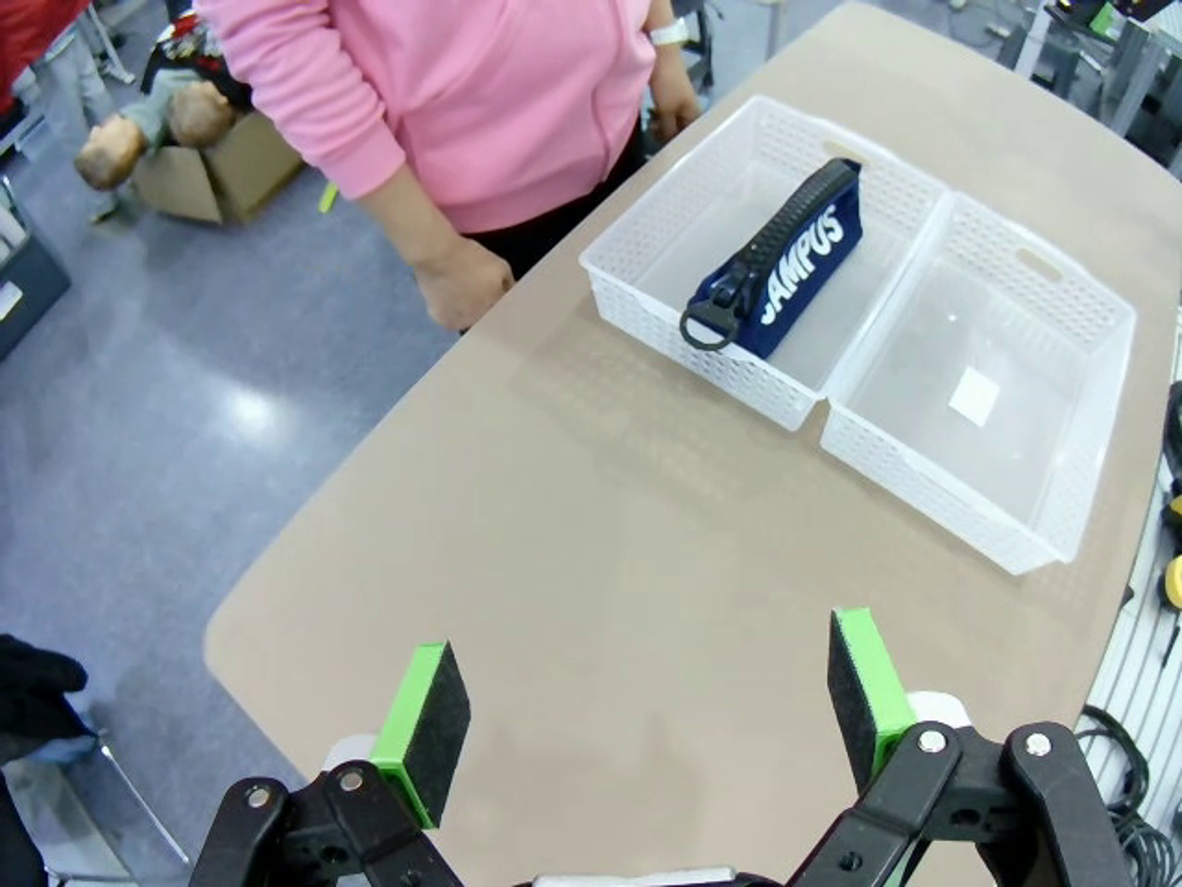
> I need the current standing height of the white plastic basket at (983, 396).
7.4 centimeters
